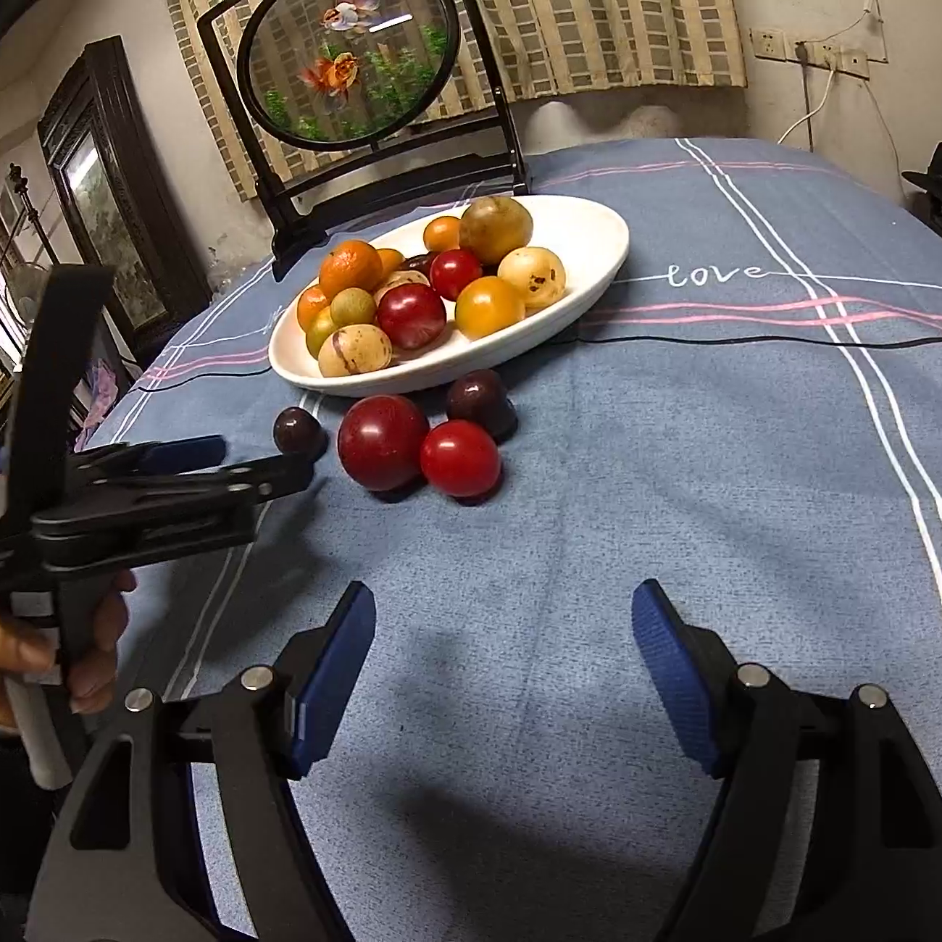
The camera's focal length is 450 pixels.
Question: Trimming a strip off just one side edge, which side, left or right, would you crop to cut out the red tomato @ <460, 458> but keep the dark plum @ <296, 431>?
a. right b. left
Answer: a

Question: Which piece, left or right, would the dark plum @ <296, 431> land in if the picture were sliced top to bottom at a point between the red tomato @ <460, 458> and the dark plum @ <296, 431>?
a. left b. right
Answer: a

